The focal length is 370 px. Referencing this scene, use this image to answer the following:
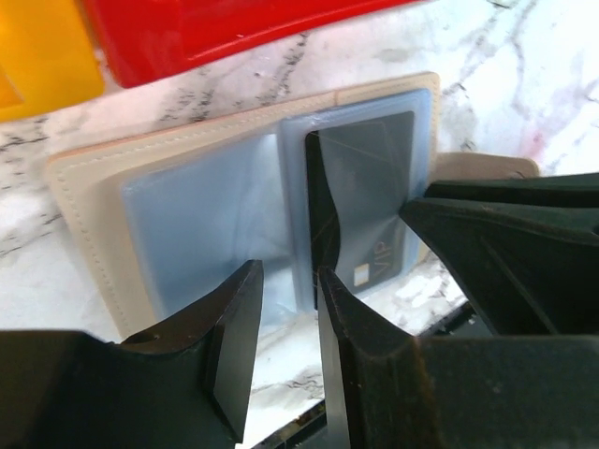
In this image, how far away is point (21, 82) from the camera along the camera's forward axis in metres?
0.066

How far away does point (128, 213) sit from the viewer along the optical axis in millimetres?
117

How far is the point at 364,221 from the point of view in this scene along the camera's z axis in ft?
0.539

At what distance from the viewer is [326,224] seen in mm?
155

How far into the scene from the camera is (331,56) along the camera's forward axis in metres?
0.138

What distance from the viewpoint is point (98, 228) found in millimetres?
116

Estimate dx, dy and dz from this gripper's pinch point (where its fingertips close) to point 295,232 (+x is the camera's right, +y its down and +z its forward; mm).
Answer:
(4, -17, 5)

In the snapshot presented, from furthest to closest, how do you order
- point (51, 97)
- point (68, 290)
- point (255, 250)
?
point (255, 250) > point (68, 290) > point (51, 97)

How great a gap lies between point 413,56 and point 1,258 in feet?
0.553

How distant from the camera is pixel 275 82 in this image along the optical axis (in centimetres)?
13.1

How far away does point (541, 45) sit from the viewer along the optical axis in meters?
0.199

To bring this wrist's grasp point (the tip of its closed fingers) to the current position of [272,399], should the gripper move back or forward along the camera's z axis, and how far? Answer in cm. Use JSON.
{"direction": "forward", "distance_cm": 5.2}

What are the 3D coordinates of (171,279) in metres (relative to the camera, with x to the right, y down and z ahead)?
(-0.048, 0.018, 0.134)

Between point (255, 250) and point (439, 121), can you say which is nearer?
point (255, 250)

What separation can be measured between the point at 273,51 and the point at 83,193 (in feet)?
0.253

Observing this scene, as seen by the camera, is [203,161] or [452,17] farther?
[452,17]

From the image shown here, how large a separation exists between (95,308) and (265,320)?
0.069 m

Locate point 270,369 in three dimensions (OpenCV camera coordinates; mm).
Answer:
(-17, 73, 190)

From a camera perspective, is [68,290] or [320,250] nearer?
[68,290]

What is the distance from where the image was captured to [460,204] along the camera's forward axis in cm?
15.1

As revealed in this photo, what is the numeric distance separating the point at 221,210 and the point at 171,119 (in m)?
0.035

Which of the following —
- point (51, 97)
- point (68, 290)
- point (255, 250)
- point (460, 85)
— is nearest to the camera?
point (51, 97)

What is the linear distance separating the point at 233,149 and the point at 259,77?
0.027 meters

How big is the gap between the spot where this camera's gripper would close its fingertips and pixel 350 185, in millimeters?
45

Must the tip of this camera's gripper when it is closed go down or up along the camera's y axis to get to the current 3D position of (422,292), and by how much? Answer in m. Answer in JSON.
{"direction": "down", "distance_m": 0.022}

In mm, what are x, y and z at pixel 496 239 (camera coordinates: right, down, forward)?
(76, 4, 143)

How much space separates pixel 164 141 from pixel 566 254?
139 millimetres
